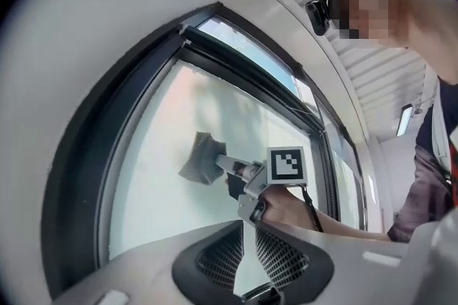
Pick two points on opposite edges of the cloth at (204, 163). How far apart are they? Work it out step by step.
True span ≈ 10.4 cm
Opposite edges: (197, 182), (215, 140)
Apparent span = sqrt((215 - 197)^2 + (182 - 140)^2) = 46 px
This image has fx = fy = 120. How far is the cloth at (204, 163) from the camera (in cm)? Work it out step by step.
Depth = focal length * true span / apparent span = 120 * 10.4 / 46 = 27.1 cm
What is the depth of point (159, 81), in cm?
24.7
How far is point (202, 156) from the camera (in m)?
0.256
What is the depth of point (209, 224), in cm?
25.8
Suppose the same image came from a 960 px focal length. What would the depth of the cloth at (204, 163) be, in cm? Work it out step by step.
Depth = focal length * true span / apparent span = 960 * 10.4 / 46 = 217.0 cm
